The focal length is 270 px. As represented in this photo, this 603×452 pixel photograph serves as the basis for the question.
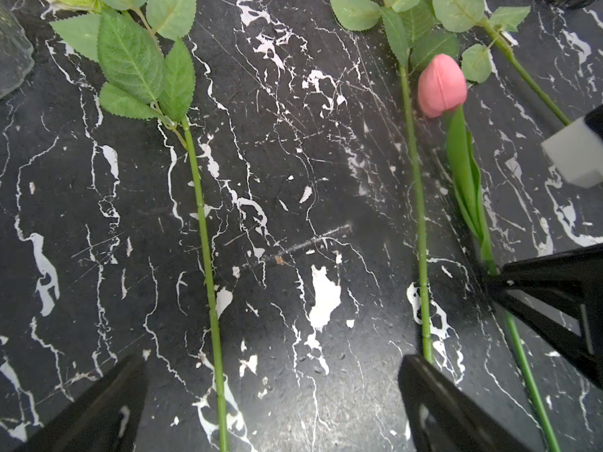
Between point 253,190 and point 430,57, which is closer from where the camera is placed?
point 253,190

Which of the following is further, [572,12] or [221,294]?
[572,12]

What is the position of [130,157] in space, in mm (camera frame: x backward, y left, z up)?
(-189, 130, 48)

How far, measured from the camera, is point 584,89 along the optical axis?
312 millimetres

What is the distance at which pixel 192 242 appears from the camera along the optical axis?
18.7 cm

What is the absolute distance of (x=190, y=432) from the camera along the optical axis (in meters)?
0.164

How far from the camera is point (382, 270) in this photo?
0.711 feet

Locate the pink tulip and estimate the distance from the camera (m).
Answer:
(442, 86), 0.233 m

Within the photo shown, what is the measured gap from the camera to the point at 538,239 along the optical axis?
0.256 meters

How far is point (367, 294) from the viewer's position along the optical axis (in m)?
0.210

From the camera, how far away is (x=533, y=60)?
307 millimetres

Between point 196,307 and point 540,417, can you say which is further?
point 540,417

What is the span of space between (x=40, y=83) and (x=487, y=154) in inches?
15.08

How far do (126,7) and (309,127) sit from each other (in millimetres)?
161

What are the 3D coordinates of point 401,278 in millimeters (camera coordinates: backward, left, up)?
(-220, -77, -38)

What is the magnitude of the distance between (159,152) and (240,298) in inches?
4.76

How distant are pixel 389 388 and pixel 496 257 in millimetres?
137

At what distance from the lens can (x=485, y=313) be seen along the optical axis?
230 millimetres
